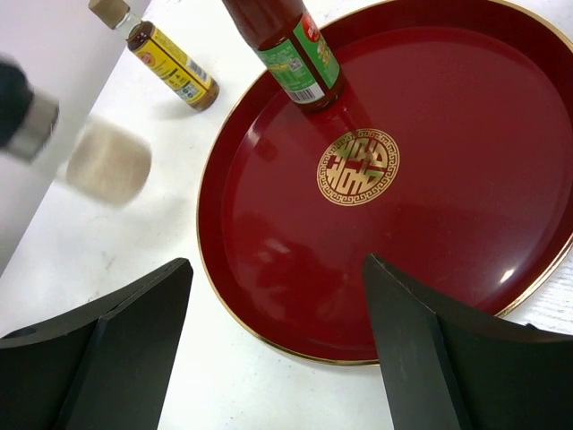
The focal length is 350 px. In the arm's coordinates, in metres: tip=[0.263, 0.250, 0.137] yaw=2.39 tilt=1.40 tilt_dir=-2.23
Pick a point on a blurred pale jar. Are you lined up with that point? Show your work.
Blurred pale jar: pixel (107, 163)
Spot straight below the gripper: (370, 316)
Error right in the picture ≈ -0.160 m
Error up in the picture ≈ 0.119 m
Picture right, in the arm's axes = (cos(yaw), sin(yaw)) = (cos(2.39), sin(2.39)) = (-0.731, 0.683)
Picture up, in the arm's axes = (-sin(yaw), cos(yaw)) = (-0.683, -0.731)
Move = error right · picture right + error up · picture up = -0.160 · (-0.731, 0.683) + 0.119 · (-0.683, -0.731) = (0.036, -0.196) m
Target = tip + move = (0.263, 0.250) + (0.036, -0.196) = (0.299, 0.054) m
Length of the move = √(0.036² + (-0.196)²) = 0.199 m
Lined up (within 0.02 m)? 0.199 ≥ 0.02, so no
